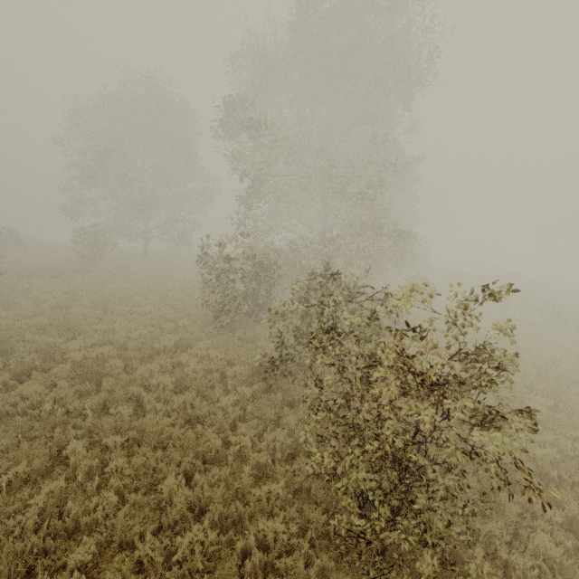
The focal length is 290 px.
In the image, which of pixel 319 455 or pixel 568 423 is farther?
pixel 568 423

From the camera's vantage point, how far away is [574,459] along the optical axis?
22.3 ft

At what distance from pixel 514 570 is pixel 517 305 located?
21.7 metres

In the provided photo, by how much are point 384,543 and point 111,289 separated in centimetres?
1795

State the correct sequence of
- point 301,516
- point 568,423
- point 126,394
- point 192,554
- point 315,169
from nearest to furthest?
point 192,554 < point 301,516 < point 126,394 < point 568,423 < point 315,169

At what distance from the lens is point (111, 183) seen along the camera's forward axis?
2041cm

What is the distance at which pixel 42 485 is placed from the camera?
186 inches

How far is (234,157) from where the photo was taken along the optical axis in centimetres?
1468

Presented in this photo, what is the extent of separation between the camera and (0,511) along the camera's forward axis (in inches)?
164

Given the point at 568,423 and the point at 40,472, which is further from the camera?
the point at 568,423

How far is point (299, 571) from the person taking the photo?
398 centimetres

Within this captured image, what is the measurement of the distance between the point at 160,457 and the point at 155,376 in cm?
301

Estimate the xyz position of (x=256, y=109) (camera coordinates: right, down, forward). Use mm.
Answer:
(-1903, -10351, 16688)

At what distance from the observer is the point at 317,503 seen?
208 inches

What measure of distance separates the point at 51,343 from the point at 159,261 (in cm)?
1890

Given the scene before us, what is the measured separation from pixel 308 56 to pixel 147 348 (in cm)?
1611

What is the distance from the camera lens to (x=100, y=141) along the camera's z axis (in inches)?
960

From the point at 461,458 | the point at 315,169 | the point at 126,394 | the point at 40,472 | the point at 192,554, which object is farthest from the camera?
the point at 315,169

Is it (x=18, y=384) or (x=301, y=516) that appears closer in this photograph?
(x=301, y=516)

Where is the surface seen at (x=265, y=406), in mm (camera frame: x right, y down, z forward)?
(-575, 2812, 6949)

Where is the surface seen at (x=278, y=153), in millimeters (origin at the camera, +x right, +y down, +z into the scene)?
(-612, -7371, 15672)

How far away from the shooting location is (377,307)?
12336mm
